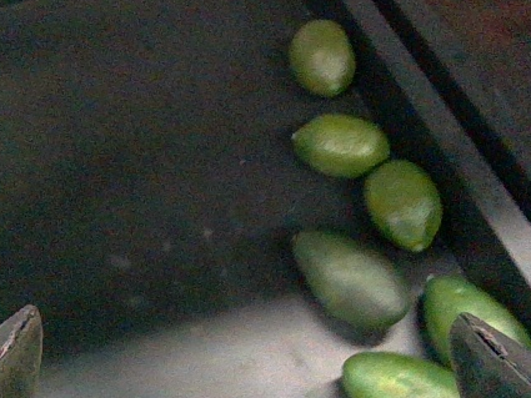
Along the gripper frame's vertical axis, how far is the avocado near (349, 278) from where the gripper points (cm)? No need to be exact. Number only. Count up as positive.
-14

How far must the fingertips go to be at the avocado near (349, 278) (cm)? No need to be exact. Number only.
27

